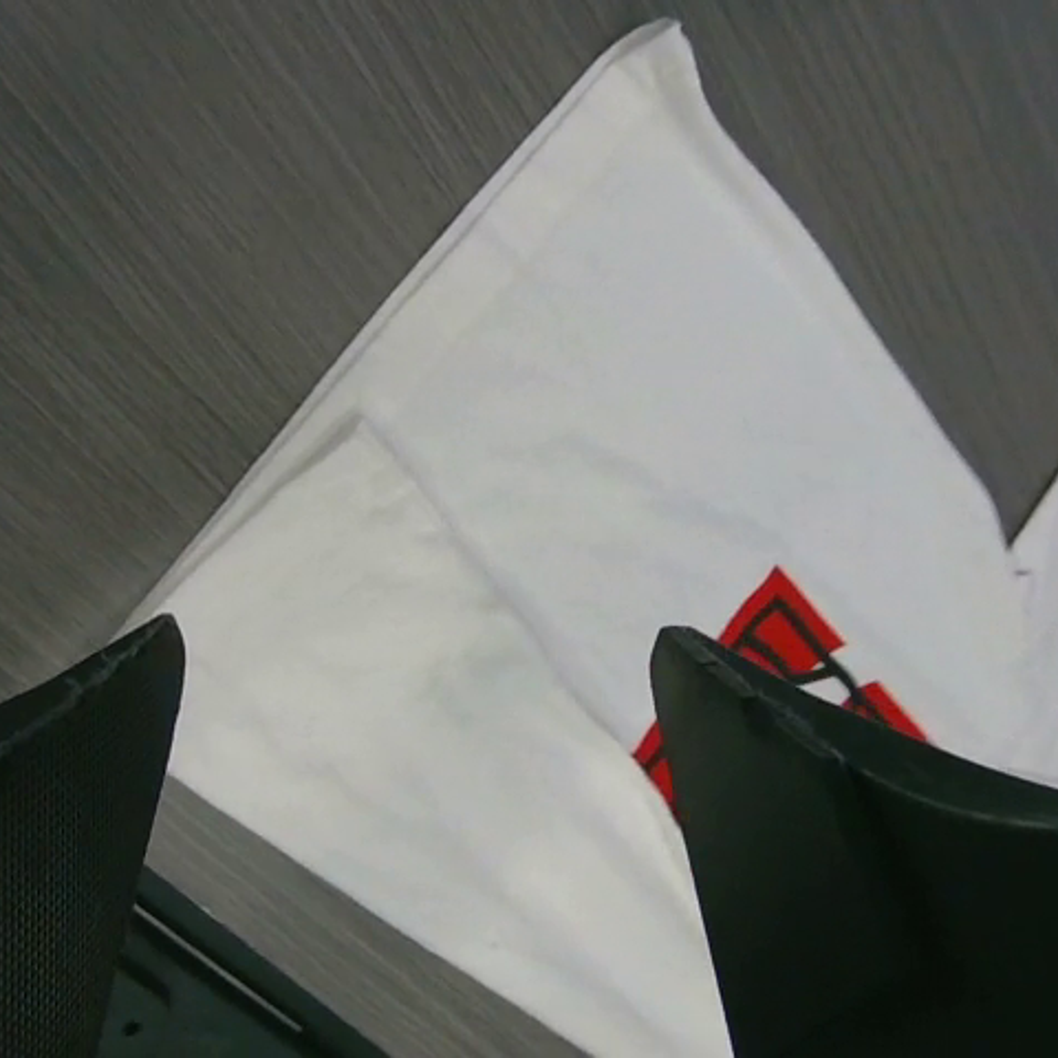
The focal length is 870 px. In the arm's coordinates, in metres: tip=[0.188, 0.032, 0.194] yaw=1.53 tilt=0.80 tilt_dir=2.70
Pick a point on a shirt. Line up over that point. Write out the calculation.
Shirt: at (620, 441)
Going straight down, the gripper lands at: (241, 512)
Offset right in the image ≈ 0.162 m
Offset up in the image ≈ 0.023 m
Image right, in the arm's axes = (cos(yaw), sin(yaw)) = (cos(1.53), sin(1.53)) = (0.041, 0.999)
Image up, in the arm's axes = (-sin(yaw), cos(yaw)) = (-0.999, 0.041)
Move = offset right × image right + offset up × image up = 0.162 × (0.041, 0.999) + 0.023 × (-0.999, 0.041) = (-0.016, 0.163) m
Goal = tip + move = (0.188, 0.032) + (-0.016, 0.163) = (0.172, 0.195) m
Distance to move = √((-0.016)² + 0.163²) = 0.164 m
Already lined up (within 0.02 m)? 0.164 ≥ 0.02, so no
